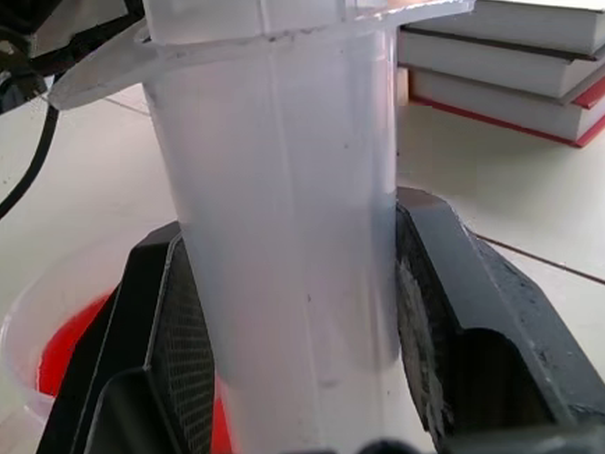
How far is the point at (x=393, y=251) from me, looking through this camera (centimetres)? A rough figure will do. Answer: 9
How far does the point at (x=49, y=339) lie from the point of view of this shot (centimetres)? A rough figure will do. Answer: 24
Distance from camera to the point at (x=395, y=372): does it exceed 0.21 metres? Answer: No.
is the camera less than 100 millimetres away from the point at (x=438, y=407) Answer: Yes.
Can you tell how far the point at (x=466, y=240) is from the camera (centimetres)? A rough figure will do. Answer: 8
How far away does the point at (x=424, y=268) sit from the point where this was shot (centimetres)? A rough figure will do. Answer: 8
